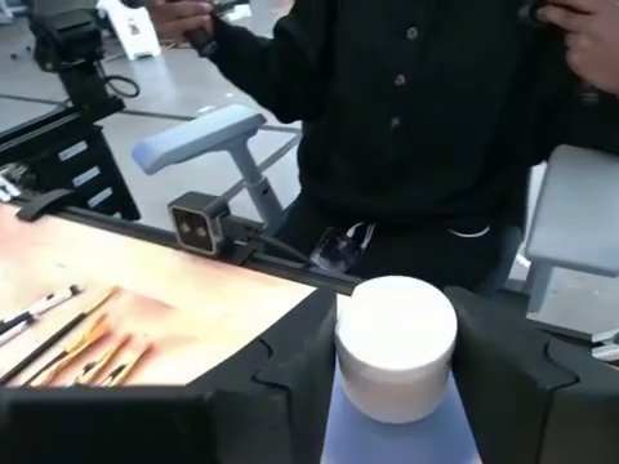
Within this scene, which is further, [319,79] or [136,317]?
[319,79]

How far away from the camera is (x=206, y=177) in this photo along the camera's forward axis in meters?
2.22

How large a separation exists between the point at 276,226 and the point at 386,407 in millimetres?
751

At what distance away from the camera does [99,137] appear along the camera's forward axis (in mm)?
731

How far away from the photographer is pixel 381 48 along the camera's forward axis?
1.771ft

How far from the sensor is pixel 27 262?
42.9 centimetres

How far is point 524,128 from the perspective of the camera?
0.58m

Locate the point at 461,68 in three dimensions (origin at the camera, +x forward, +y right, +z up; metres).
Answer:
(0.517, 0.194, 0.209)

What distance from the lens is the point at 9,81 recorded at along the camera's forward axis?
13.055ft

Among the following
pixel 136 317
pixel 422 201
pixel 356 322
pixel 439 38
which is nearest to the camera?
pixel 356 322

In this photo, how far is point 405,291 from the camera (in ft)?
0.32

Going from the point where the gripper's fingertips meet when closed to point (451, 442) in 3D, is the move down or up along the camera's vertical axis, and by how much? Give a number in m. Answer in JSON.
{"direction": "down", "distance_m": 0.031}

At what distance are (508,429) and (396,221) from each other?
0.59 meters

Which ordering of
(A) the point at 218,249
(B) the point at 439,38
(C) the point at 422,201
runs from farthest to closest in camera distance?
(C) the point at 422,201, (B) the point at 439,38, (A) the point at 218,249

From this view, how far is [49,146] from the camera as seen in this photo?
669 mm

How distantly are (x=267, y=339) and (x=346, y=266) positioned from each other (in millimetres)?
563

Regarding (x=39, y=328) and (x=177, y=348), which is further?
(x=39, y=328)

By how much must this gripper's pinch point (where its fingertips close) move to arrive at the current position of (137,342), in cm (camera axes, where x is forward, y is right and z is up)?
(21.3, -14.8, -6.1)

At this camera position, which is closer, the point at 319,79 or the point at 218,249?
the point at 218,249

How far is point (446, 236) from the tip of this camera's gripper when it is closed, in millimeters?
561

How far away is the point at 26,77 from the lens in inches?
159.39

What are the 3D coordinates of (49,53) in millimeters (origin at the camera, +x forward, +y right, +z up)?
(656, -380, 263)

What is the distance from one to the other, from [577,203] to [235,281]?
39.7cm

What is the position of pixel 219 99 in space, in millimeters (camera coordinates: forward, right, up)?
(3252, -667, 1000)

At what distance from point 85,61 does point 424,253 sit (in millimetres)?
611

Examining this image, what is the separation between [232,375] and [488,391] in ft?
0.15

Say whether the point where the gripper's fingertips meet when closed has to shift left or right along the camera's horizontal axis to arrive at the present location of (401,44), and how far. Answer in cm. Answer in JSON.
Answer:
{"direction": "right", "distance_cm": 9.7}
